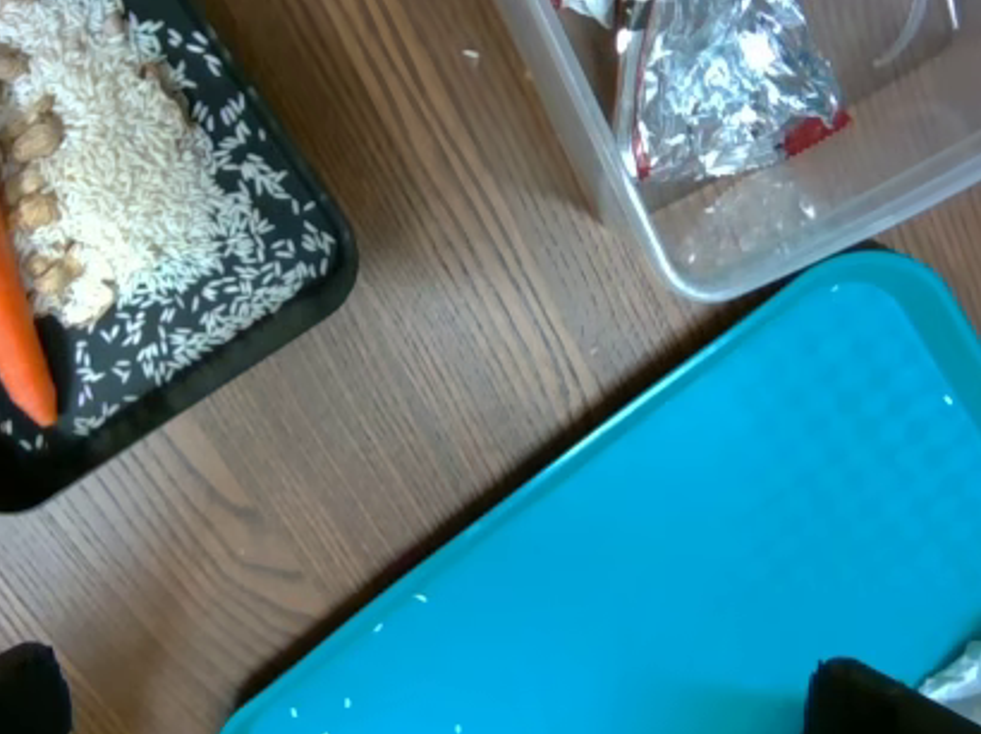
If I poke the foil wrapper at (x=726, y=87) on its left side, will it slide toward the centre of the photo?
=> No.
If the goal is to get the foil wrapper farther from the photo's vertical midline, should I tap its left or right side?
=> Left.
